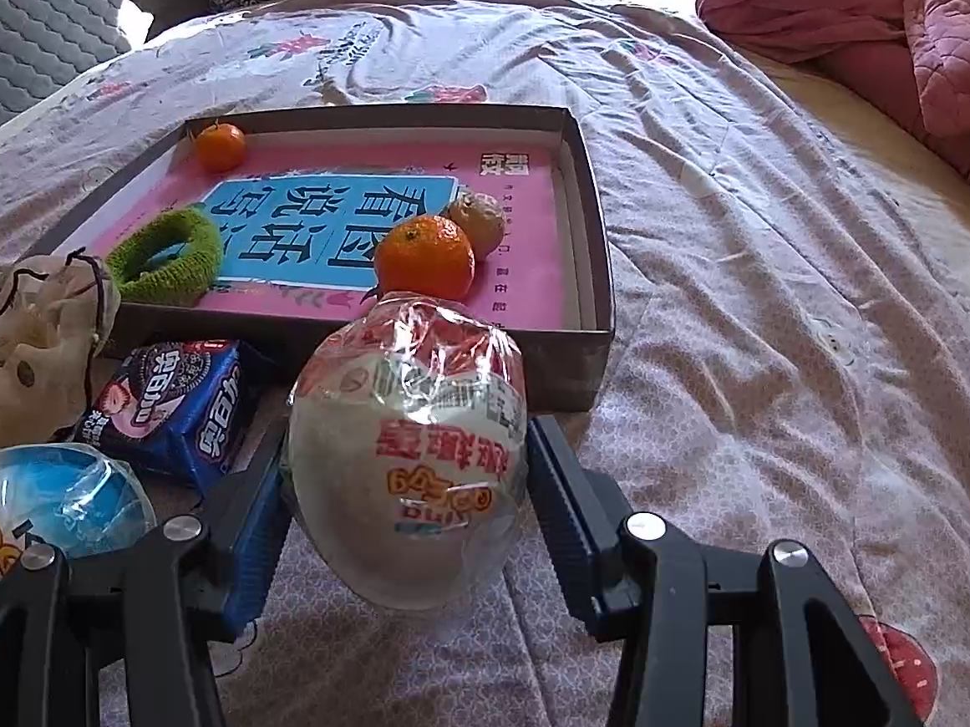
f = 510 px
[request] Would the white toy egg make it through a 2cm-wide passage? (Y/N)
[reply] N.
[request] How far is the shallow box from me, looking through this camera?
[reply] 15.7cm.
